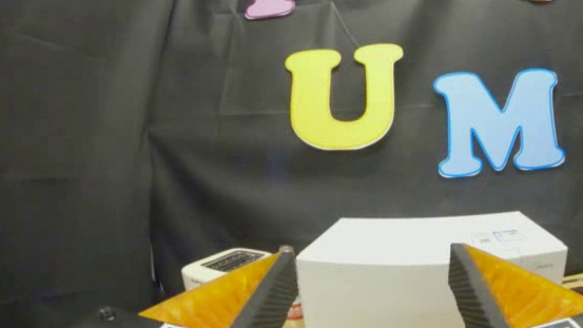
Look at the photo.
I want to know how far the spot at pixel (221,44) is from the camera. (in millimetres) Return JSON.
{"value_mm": 1072}

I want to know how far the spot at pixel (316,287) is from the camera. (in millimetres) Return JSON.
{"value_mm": 530}

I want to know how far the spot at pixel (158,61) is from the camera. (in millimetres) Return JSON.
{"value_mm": 1107}

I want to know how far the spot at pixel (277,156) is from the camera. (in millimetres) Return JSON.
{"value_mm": 973}

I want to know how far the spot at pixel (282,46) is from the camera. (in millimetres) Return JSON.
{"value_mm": 1004}

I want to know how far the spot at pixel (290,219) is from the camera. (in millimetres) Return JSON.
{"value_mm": 949}

